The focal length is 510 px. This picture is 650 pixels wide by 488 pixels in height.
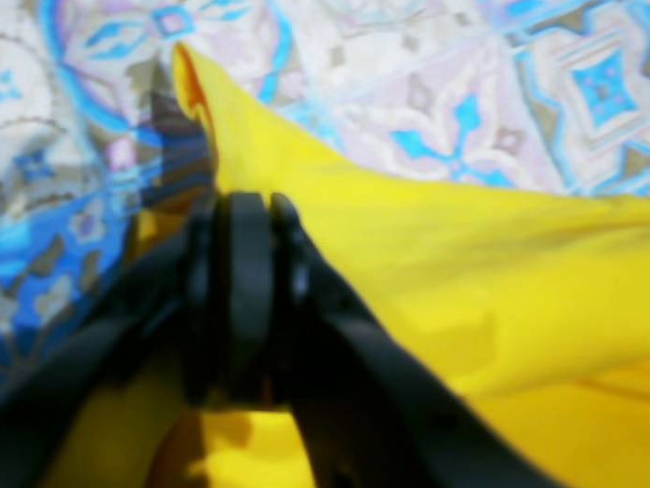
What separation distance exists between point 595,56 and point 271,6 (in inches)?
6.10

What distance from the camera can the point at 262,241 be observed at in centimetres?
10.0

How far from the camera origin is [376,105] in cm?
20.9

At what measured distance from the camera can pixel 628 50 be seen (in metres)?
0.27

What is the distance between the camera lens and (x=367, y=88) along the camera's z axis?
0.21 m

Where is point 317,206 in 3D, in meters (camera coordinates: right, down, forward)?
(-0.003, -0.013, 0.177)

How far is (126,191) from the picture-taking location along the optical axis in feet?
0.55

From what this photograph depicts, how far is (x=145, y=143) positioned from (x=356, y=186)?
3.00 inches

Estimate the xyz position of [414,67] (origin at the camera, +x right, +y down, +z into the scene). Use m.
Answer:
(0.035, -0.072, 0.219)

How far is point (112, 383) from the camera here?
0.223 feet

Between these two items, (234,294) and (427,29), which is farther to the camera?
(427,29)

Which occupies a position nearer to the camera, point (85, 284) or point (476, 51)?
point (85, 284)

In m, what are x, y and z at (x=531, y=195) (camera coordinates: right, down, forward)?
(0.081, -0.019, 0.221)

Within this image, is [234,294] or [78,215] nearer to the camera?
[234,294]

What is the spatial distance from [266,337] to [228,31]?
0.459 ft

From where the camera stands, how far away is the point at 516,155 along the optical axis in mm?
231

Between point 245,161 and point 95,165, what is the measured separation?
0.05m

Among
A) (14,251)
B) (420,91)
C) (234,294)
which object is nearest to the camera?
(234,294)

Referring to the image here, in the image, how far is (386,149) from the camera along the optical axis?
8.18 inches

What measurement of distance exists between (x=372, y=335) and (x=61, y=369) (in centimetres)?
4.6

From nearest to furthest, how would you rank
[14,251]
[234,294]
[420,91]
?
[234,294]
[14,251]
[420,91]

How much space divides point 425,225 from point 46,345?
5.33 inches

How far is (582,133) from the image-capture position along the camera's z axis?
0.25m
